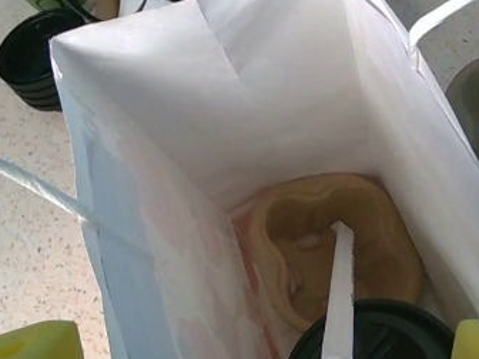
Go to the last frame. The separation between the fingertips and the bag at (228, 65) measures 0.154 m.
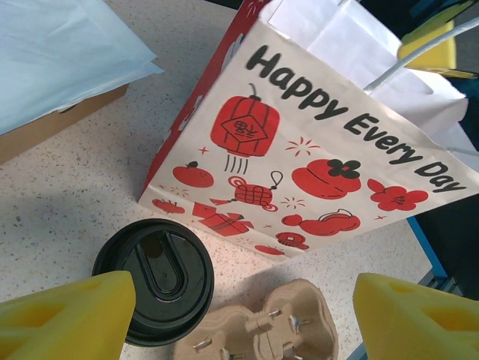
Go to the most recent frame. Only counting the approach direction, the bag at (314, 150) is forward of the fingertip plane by 0.130 m.
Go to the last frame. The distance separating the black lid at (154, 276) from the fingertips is 0.128 m.
